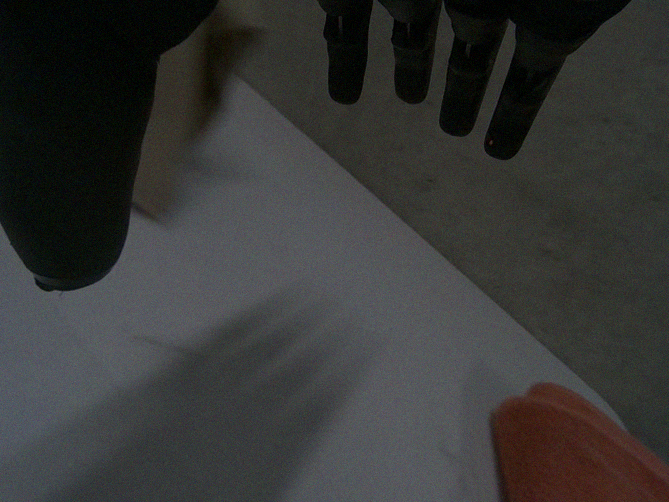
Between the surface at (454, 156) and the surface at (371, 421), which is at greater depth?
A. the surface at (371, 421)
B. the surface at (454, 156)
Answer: B
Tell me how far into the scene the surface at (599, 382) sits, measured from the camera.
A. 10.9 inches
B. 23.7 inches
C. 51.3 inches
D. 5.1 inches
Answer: B
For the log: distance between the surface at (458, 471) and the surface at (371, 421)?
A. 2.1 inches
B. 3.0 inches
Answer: B
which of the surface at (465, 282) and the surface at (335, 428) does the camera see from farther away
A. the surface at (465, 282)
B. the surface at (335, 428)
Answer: A
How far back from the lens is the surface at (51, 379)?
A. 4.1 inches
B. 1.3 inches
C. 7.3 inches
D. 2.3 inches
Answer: C
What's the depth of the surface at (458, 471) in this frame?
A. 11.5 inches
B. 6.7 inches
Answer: A
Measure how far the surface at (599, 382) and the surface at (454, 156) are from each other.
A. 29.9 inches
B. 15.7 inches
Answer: B
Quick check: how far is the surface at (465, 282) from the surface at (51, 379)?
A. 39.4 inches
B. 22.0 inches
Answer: B
